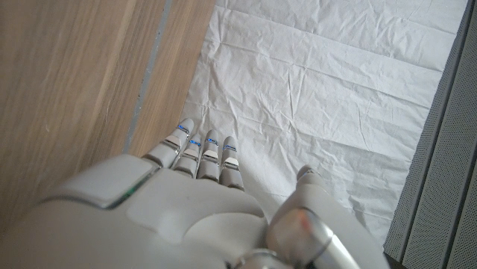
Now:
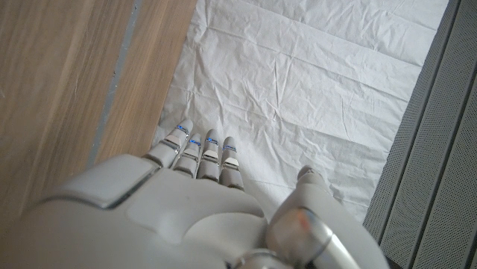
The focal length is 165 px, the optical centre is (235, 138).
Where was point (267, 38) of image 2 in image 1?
[279, 51]
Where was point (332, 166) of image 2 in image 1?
[350, 177]
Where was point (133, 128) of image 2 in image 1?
[152, 146]
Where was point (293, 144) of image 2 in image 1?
[309, 155]
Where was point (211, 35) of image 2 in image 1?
[224, 50]
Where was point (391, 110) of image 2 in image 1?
[412, 118]
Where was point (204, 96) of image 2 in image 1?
[219, 109]
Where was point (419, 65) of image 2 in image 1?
[440, 70]
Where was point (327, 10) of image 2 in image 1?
[339, 21]
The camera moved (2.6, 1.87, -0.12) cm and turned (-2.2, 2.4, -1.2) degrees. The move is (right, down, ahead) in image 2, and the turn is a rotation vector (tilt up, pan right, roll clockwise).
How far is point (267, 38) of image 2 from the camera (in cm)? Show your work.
Same point in image 1: (279, 51)
Lens distortion: small, but non-square pixels can throw off triangulation
Depth ≈ 54.7 cm
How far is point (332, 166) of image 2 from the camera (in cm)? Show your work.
Same point in image 1: (350, 177)
Lens distortion: small
Corrected for the turn = (350, 177) rotated by (2.2, -2.4, 1.2) degrees = (338, 172)
Parallax in x = 338 - 332 = 6 px, too small to triangulate
Depth ≈ 61.5 cm
